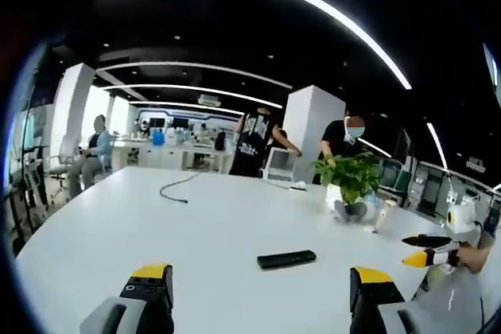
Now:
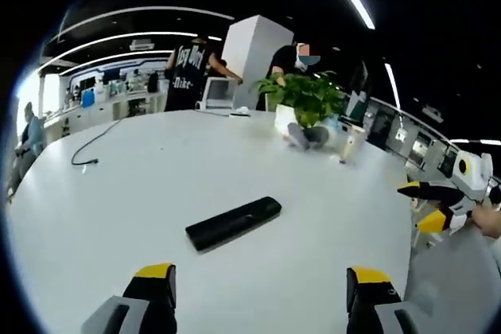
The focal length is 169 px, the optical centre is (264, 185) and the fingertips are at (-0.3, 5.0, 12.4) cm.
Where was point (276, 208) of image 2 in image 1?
[312, 257]
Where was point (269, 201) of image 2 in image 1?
[309, 252]
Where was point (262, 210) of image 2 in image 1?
[302, 256]
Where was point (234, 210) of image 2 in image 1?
[285, 253]
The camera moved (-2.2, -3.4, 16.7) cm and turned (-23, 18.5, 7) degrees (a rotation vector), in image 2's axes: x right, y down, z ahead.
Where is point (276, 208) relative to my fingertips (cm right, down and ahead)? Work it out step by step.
In image 1: (312, 257)
Lens distortion: too large to triangulate
Estimated depth ≈ 27.0 cm
Right of the camera = (x - centre x) · depth / focal length = (276 - 264) · 27.0 / 169 = 1.9 cm
Down from the camera = (y - centre y) · depth / focal length = (208 - 185) · 27.0 / 169 = 3.7 cm
From the fingertips = (right, down, depth) - fingertips = (1.9, 3.7, 27.0) - (-0.3, 5.0, 12.4) = (2.2, -1.3, 14.6) cm
Between the fingers? no
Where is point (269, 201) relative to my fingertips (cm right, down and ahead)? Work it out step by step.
In image 1: (309, 252)
Lens distortion: too large to triangulate
Estimated depth ≈ 27.9 cm
Right of the camera ≈ 1.0 cm
Down from the camera ≈ 2.7 cm
From the fingertips = (right, down, depth) - fingertips = (1.0, 2.7, 27.9) - (-0.3, 5.0, 12.4) = (1.3, -2.3, 15.5) cm
Between the fingers? no
